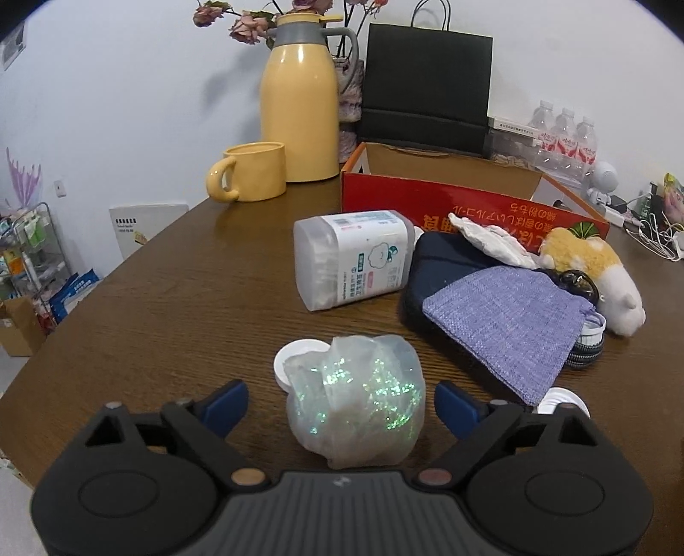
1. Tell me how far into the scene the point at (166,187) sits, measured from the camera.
The point at (166,187) sits about 86.6 centimetres away.
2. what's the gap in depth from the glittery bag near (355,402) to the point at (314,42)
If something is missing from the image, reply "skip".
Depth difference is 26.9 centimetres.
